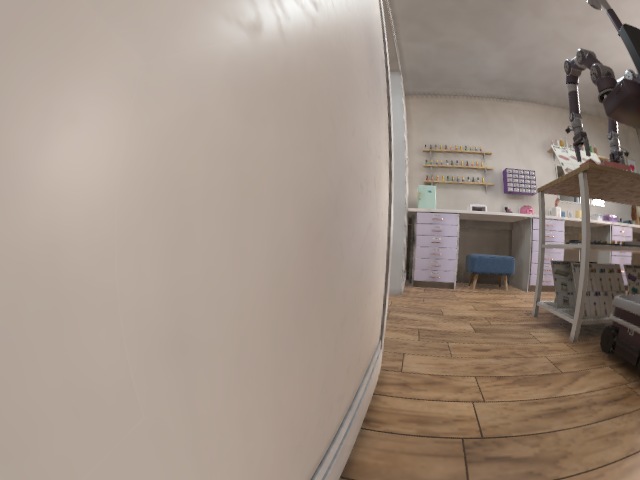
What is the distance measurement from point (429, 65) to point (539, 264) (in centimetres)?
237.3

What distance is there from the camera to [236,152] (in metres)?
0.108

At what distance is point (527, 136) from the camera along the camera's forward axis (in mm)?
2447

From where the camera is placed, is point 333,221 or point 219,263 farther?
point 333,221

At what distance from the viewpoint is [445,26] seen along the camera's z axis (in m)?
1.640

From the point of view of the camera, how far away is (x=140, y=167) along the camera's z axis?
0.210ft

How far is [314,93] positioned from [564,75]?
11.826 ft

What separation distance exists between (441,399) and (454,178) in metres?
2.860

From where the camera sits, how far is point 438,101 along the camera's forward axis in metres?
2.873

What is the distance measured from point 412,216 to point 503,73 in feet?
6.895

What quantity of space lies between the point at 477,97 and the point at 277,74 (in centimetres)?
376.8

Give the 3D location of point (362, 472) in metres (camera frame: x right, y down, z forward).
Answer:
(0.077, 0.420, 0.336)

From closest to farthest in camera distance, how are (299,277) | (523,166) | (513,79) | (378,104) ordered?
(299,277) < (378,104) < (513,79) < (523,166)

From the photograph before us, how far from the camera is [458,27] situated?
5.259 feet

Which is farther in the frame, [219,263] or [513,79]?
[513,79]

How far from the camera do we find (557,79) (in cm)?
173.0

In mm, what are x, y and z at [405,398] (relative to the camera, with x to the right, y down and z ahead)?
(232, 430, 593)

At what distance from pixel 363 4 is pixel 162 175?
2.001ft

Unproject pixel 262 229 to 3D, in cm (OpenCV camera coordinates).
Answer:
(-3.0, -0.5, 13.2)

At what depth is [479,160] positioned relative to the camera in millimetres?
2706

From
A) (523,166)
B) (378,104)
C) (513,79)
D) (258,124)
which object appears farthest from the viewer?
(523,166)

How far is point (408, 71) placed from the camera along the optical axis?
2.494 metres

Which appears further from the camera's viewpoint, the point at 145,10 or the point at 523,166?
the point at 523,166
